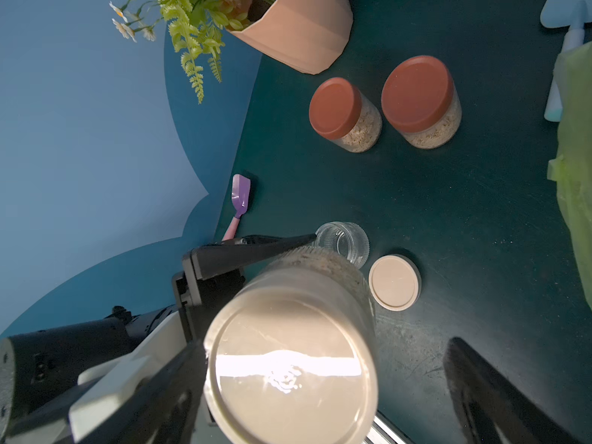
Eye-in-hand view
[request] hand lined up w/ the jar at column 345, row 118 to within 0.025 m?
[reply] no
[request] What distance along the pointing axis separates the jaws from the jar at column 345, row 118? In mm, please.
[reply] ~310 mm
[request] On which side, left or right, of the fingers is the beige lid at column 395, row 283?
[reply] right
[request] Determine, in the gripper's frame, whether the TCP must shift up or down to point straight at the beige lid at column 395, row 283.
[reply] down
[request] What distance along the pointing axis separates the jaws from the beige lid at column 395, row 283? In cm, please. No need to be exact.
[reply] ~24 cm
